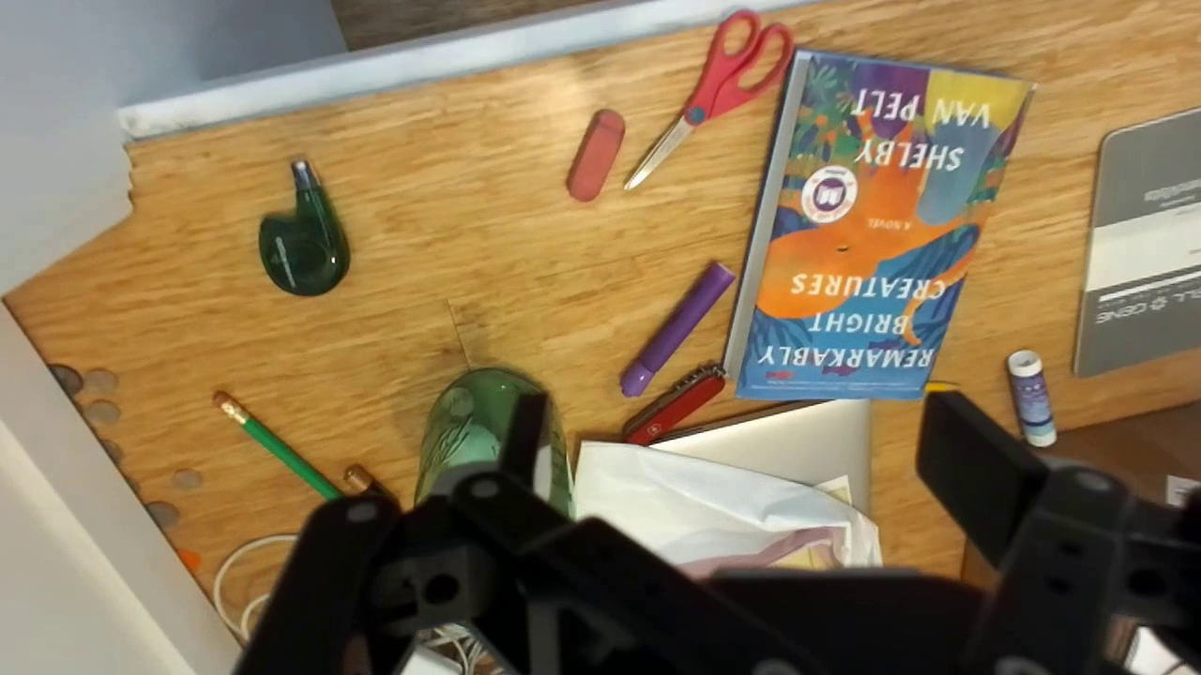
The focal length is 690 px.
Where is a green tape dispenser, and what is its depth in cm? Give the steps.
Pixel: (304, 238)
Edges: (259, 249), (335, 215)
Size in pixels = sqrt((335 - 259)^2 + (249 - 215)^2) = 83 px
Actual size ≈ 5.0 cm
Depth = focal length * actual size / size in pixels = 690 * 5.0 / 83 = 41.6 cm
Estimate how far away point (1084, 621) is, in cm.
7.7
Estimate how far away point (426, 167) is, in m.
0.427
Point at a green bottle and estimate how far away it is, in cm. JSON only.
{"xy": [482, 397], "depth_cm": 44.6}
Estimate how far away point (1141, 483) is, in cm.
54.9
